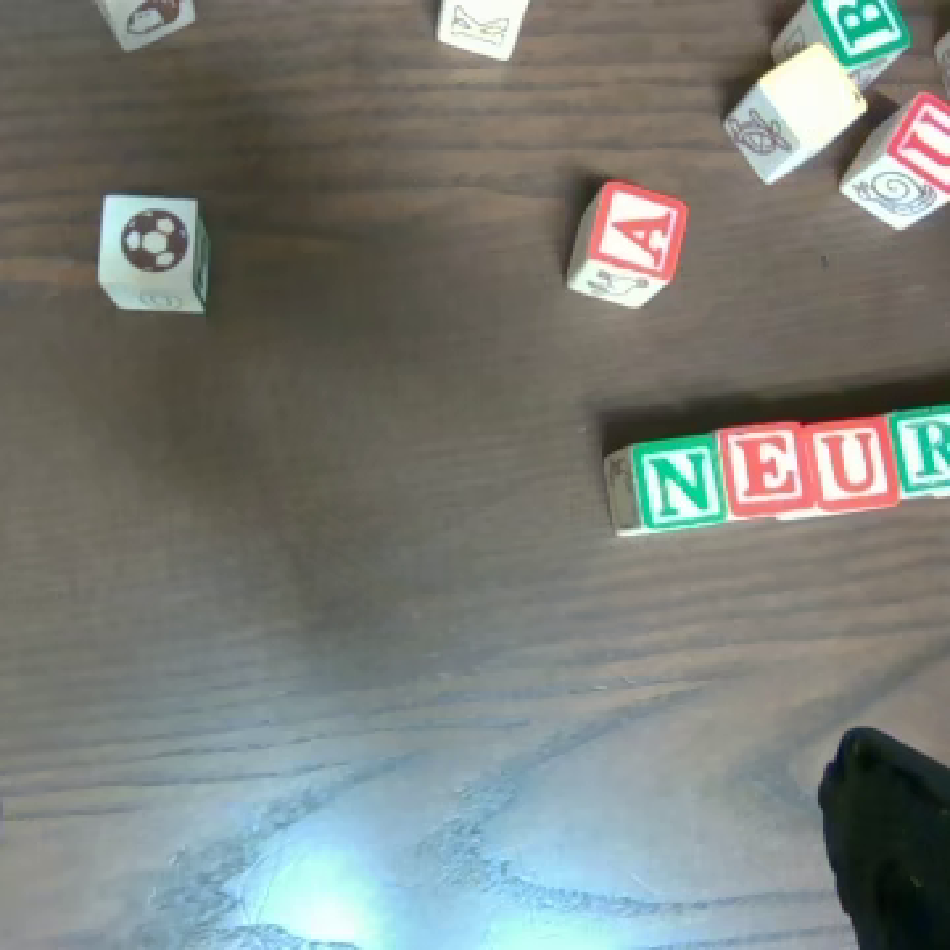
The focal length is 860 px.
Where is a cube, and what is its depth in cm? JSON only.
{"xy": [803, 104], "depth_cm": 29.4}
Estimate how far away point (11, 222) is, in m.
0.30
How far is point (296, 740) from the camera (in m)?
0.29
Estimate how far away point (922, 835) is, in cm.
7.5
